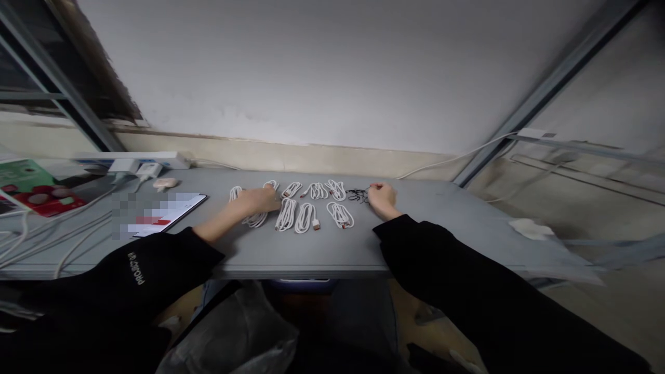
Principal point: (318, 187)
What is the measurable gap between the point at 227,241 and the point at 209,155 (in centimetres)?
40.8

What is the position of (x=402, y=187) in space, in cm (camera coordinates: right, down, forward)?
(29.0, -0.2, 56.8)

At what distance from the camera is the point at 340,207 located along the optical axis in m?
0.381

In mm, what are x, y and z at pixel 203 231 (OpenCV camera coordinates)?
(-163, 82, 231)

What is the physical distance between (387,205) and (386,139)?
0.311 metres

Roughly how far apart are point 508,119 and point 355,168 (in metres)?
0.452

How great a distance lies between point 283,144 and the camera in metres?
0.512

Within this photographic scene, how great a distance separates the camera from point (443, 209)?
1.408 ft

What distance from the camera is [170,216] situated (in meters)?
0.317

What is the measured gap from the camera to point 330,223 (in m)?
0.341

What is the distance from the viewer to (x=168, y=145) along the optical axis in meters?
0.489

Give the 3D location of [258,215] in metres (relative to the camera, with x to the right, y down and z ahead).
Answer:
(-0.121, 0.074, 0.327)

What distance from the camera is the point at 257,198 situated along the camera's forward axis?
28.5 cm

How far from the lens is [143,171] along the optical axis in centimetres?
44.4

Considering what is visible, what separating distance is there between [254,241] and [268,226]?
4.6 cm

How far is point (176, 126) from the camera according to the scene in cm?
46.1

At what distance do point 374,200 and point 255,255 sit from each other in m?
0.262

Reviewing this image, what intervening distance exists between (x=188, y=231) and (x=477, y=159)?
806mm
